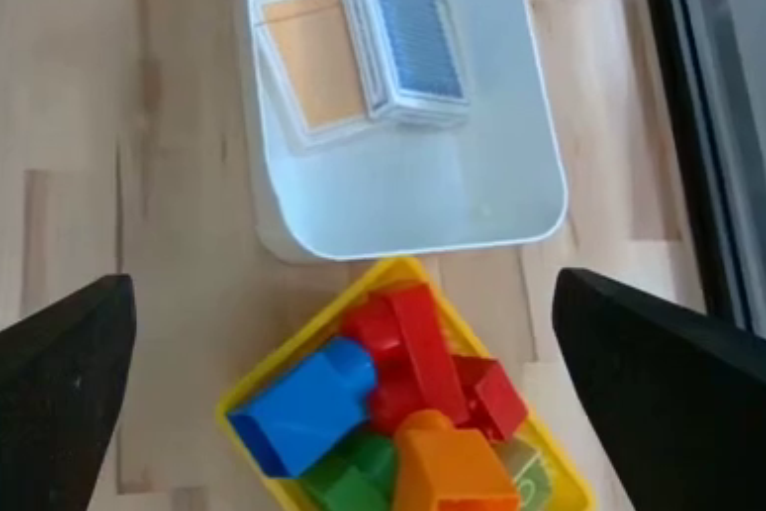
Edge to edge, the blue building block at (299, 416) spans 32 mm.
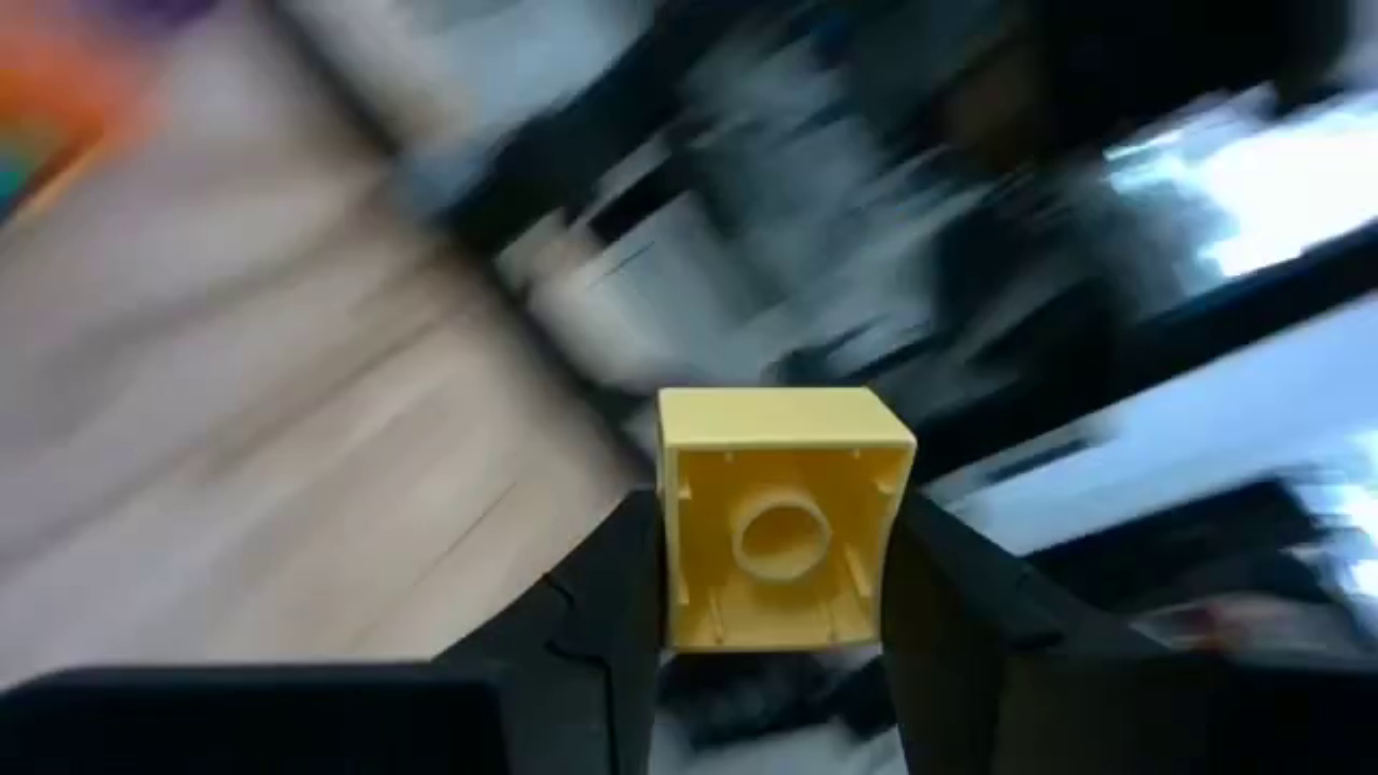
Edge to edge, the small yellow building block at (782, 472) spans 30 mm.
